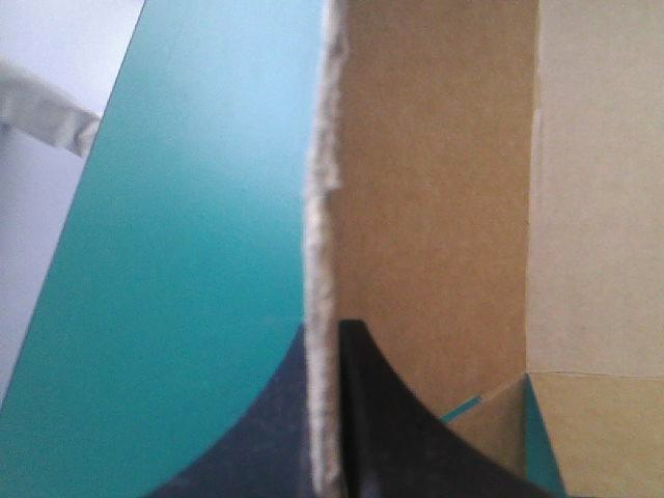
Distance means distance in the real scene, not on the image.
(1) I want to know how far point (313, 375) is from point (243, 311). No need to be exact.
Solution: Roughly 33 cm.
(2) From this vantage point, how far off is point (243, 311)? No need to be exact.
Solution: Roughly 41 cm from the viewpoint.
(3) Is the camera more than 28 cm away from point (163, 282)? Reply YES or NO.
Solution: YES
